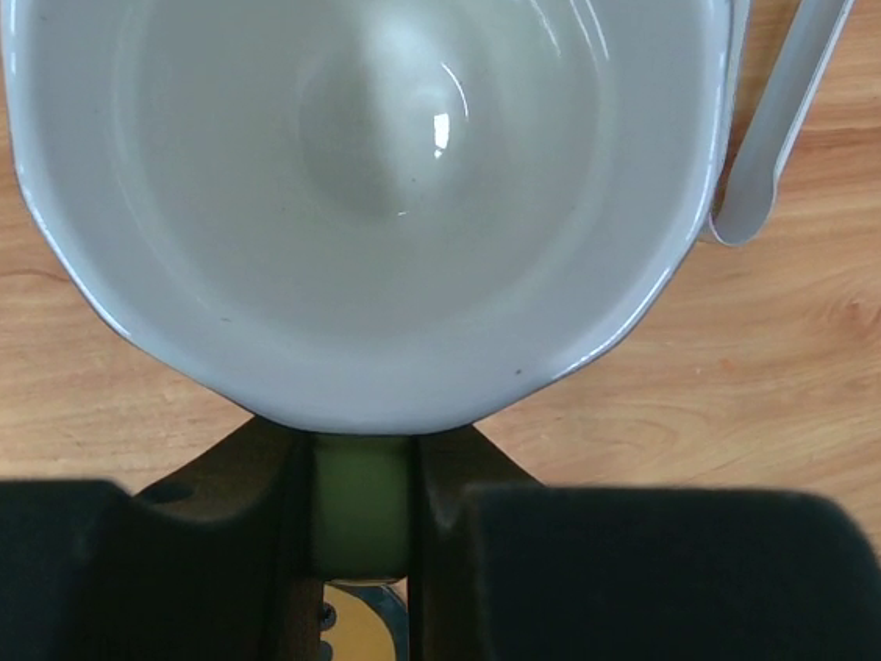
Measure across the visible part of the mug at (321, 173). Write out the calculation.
Real size ≈ 8.2 cm
Opposite edges: (17, 173), (717, 173)
Size in pixels = 717 − 17 = 700 px
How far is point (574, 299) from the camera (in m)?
0.086
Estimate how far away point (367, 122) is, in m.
0.101
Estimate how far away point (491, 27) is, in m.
0.096
